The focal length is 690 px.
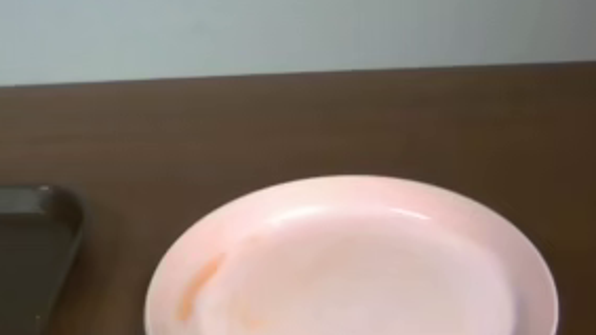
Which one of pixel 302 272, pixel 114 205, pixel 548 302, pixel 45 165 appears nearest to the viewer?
pixel 548 302

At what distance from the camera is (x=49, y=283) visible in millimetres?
375

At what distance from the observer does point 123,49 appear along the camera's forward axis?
0.606 m

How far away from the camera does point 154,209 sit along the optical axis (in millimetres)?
437

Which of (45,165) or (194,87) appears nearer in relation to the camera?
(45,165)

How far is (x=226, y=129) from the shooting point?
532 mm

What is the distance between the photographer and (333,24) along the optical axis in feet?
1.970

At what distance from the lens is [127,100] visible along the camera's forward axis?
1.920ft

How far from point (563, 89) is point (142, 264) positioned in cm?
37.1

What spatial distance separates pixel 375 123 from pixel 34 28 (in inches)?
12.47

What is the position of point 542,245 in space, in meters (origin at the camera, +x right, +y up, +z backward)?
(0.134, -0.043, -0.401)

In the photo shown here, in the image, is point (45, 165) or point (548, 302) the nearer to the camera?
point (548, 302)

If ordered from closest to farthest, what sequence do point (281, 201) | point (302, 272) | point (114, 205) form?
point (302, 272), point (281, 201), point (114, 205)

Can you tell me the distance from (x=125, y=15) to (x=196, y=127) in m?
0.137

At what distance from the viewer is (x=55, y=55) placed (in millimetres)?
608

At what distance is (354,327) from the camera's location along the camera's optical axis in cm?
33.3

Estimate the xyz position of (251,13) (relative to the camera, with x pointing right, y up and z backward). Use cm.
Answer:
(-4.2, 13.4, -59.4)

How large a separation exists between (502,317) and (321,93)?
0.959 feet

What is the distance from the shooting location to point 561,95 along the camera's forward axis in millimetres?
566

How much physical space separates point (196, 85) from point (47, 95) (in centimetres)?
13.8

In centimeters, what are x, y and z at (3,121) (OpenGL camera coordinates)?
(-25.1, 4.0, -55.5)

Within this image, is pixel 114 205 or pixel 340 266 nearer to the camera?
pixel 340 266

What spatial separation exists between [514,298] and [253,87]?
326mm
